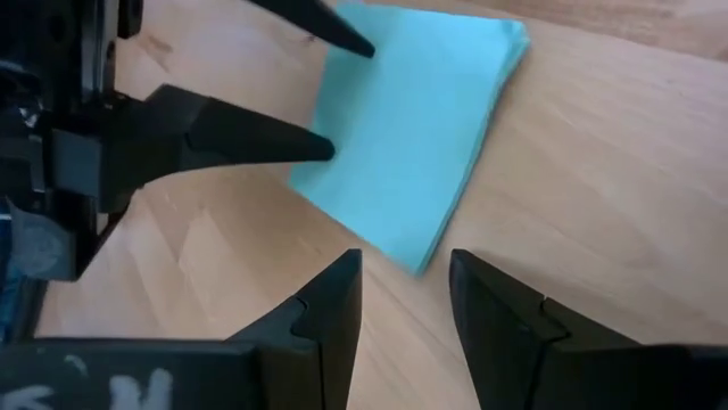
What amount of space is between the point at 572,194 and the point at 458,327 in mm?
47

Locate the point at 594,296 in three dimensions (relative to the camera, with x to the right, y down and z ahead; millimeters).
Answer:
(56, 22, 90)

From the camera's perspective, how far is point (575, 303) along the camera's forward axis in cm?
9.2

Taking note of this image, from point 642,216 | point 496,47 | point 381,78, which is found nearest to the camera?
point 642,216

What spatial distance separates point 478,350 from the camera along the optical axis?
0.290 feet

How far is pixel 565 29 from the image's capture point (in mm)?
98

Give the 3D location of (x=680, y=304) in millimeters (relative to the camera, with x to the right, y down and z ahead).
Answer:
(69, 21, 80)

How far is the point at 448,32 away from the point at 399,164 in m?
0.05

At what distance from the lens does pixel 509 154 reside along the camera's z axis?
0.349 feet

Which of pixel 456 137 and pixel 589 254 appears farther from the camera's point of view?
pixel 456 137

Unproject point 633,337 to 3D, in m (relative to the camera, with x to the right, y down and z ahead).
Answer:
(0.062, 0.030, 0.085)

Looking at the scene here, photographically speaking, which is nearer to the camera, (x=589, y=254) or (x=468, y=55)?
(x=589, y=254)

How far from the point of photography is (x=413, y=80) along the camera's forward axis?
12.8 cm

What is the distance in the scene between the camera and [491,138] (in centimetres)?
11.0

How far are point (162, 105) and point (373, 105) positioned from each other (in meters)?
0.07

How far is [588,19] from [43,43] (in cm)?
15.2

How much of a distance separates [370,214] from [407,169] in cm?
2.2

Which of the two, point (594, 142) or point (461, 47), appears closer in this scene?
point (594, 142)

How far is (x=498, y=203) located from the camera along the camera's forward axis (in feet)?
0.35

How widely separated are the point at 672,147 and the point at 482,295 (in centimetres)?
5.5

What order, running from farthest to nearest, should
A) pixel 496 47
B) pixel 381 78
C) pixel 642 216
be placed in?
pixel 381 78 > pixel 496 47 > pixel 642 216

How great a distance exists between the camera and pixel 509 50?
0.348 feet

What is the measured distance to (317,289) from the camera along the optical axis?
8.0 centimetres
